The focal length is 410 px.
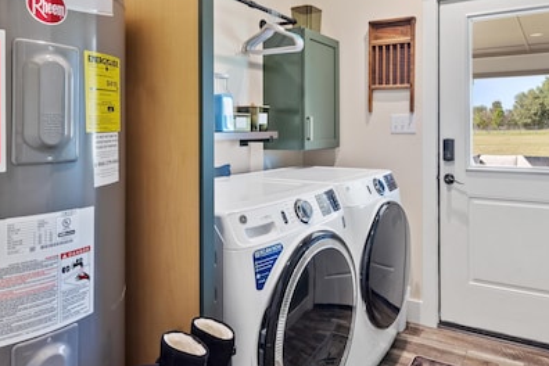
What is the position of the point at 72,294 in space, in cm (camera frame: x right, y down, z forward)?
(-41, 23, 93)

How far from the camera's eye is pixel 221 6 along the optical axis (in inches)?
87.2

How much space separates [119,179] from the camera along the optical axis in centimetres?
104

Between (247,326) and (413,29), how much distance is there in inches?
80.8

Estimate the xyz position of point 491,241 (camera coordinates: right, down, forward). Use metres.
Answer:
(1.26, 0.34, 2.24)

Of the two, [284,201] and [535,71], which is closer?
[284,201]

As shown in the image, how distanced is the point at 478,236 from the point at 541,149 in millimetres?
606

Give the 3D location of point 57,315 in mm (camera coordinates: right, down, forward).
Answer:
(-423, 262, 903)

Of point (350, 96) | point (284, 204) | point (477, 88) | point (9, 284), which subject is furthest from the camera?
point (350, 96)

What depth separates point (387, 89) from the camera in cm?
252

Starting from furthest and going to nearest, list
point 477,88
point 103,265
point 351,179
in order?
point 477,88 → point 351,179 → point 103,265

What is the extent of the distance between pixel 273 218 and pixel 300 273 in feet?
0.63

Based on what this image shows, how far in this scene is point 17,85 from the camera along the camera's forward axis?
81cm

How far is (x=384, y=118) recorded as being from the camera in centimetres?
255

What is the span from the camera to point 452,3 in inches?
89.1

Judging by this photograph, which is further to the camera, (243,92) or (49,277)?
(243,92)

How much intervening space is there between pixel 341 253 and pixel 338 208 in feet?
0.62

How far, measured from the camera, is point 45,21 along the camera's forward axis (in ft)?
2.76

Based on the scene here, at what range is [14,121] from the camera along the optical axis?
32.2 inches

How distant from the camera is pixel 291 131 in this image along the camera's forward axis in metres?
2.42

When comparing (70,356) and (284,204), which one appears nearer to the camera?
(70,356)

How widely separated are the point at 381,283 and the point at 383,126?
107cm

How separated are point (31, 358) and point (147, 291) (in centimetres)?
33
